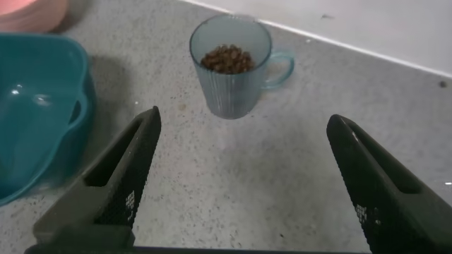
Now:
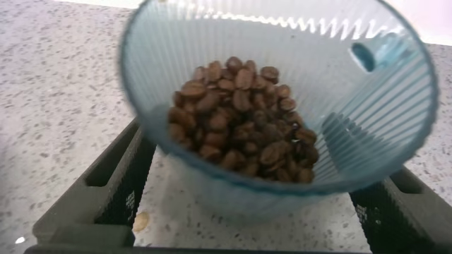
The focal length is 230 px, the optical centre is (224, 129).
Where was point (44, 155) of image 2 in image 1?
[148, 73]
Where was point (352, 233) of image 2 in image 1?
[270, 133]
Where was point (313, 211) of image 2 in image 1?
[256, 121]
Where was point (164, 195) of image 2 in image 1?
[194, 100]
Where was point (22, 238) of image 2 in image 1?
[138, 102]
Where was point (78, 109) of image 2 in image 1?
[164, 56]
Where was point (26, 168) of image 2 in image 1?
[140, 77]
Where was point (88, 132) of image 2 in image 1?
[167, 67]
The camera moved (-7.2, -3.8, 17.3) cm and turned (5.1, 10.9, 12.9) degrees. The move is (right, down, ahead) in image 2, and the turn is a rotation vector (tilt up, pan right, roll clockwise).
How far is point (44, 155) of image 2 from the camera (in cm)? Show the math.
Match in image 1: (148, 73)
Lens distortion: small
With the camera's turn undone = (148, 73) rotated by (-5.1, -10.9, -12.9) degrees = (88, 115)
Shift in x = 88 − 44 = 44 px
Pixels from centre = 88 − 224 = -136 px
Depth = (focal length × move right − pixels from centre × move ahead) ÷ shift = (230 × (-7.2) − (-136) × 17.3) ÷ 44 = (-1656 − (-2352.8)) ÷ 44 = 696.8 ÷ 44 = 15.8 cm
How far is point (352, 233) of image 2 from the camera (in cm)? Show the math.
Match in image 1: (270, 133)
Lens distortion: small
With the camera's turn undone = (270, 133) rotated by (-5.1, -10.9, -12.9) degrees = (228, 148)
Shift in x = 228 − 352 = -124 px
Pixels from centre = 228 − 224 = 4 px
Depth = (focal length × move right − pixels from centre × move ahead) ÷ shift = (230 × (-7.2) − 4 × 17.3) ÷ (-124) = (-1656 − 69.2) ÷ (-124) = -1725.2 ÷ (-124) = 13.9 cm
